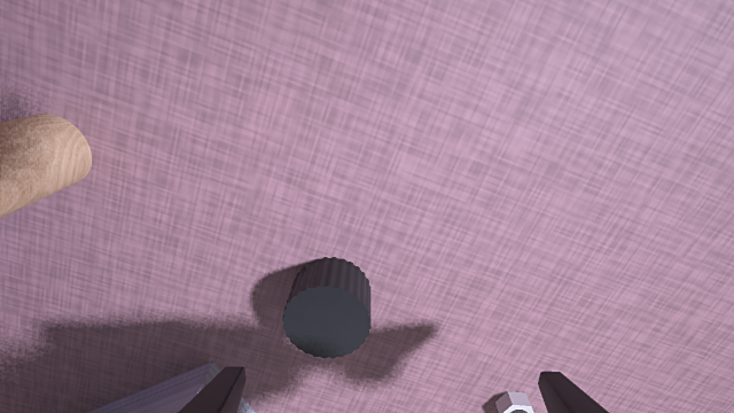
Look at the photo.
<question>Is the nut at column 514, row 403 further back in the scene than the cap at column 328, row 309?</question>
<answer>yes</answer>
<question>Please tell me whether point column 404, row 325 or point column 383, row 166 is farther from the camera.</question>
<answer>point column 404, row 325</answer>
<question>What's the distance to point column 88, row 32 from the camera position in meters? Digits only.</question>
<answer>0.145</answer>
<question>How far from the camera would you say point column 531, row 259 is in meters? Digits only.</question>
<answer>0.177</answer>
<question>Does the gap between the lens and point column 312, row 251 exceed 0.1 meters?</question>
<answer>yes</answer>
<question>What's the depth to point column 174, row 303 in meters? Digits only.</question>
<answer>0.189</answer>
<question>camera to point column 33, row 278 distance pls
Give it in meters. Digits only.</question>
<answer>0.184</answer>
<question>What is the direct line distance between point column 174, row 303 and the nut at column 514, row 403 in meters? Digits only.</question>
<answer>0.171</answer>
